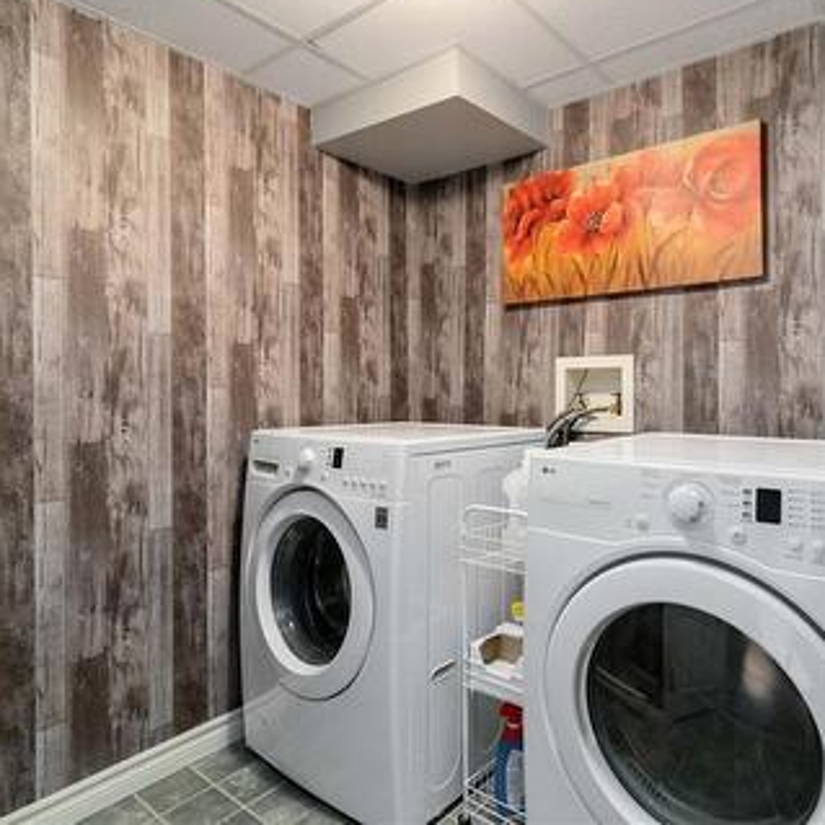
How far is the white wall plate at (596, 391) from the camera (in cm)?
191.7
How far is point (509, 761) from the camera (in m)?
1.373
